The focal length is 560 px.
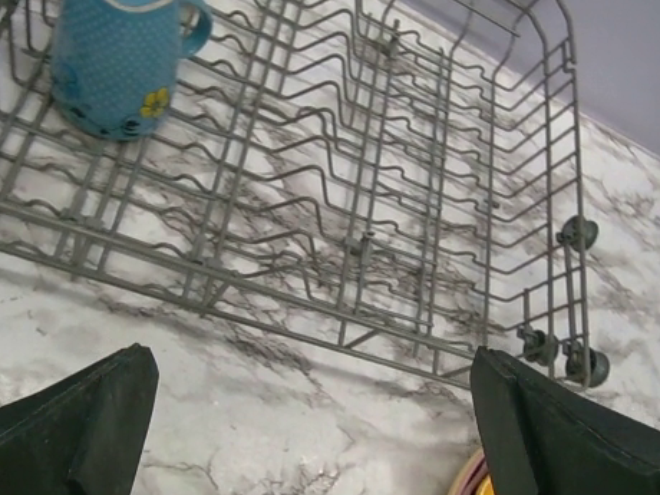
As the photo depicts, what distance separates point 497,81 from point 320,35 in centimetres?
21.9

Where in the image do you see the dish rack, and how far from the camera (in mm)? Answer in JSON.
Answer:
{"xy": [347, 184], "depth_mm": 493}

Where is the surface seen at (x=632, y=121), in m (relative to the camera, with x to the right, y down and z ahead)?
(0.388, -0.162, 0.726)

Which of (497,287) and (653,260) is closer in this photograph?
(497,287)

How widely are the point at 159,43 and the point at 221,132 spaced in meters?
0.105

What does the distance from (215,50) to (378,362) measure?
0.958ft

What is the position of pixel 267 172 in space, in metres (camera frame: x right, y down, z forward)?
(-0.051, -0.060, 0.465)

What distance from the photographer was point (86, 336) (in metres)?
0.357

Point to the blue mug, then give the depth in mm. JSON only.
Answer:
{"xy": [119, 40], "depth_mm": 335}

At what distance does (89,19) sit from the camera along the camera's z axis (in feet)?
1.083

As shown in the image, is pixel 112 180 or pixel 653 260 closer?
pixel 112 180

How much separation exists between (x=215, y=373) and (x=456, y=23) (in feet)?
1.535

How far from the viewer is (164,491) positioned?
34.1 centimetres

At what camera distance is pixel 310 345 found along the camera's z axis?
0.425m

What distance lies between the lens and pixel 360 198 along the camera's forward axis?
495 mm

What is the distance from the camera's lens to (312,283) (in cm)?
44.6

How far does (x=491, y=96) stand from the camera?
625mm

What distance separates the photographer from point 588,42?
2.099 feet
